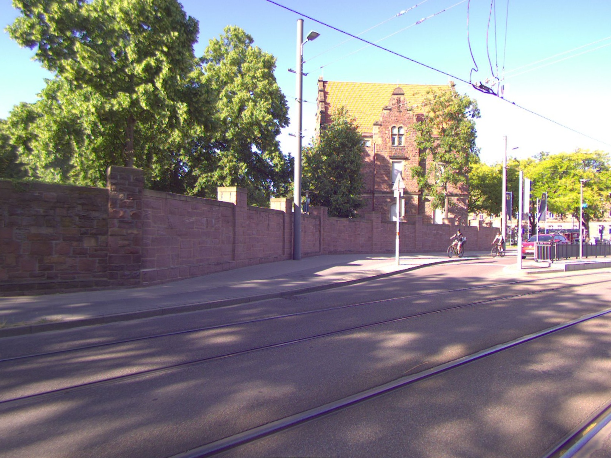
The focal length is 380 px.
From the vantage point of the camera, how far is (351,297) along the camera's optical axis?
8.81 m

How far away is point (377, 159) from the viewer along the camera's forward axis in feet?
143

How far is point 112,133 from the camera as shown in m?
17.5

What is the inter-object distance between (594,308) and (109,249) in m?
10.7

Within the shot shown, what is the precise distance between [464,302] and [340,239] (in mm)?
14318

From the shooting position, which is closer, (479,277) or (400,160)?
(479,277)

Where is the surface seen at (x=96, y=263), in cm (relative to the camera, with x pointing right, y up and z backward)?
(-485, -76, -865)

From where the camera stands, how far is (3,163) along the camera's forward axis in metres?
60.4

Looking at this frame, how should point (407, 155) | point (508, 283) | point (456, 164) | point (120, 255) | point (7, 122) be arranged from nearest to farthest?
point (120, 255)
point (508, 283)
point (7, 122)
point (456, 164)
point (407, 155)

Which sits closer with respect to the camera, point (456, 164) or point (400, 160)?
point (456, 164)

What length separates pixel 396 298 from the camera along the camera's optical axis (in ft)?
28.9

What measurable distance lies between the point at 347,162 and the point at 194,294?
61.8 ft

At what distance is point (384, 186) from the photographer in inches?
1714

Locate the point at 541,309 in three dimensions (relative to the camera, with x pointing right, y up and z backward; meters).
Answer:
(4.75, -1.56, -7.61)

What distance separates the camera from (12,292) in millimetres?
7662

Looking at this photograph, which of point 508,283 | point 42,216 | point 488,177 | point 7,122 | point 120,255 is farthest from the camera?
point 488,177

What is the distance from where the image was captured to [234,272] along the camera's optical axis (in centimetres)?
1146

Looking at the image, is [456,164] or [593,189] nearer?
[456,164]

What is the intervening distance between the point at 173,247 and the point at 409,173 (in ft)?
114

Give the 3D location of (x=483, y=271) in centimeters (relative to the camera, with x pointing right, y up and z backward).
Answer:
(688, -157, -1461)

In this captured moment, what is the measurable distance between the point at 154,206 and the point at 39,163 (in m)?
8.35

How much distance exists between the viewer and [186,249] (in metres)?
10.7

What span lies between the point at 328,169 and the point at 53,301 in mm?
20783
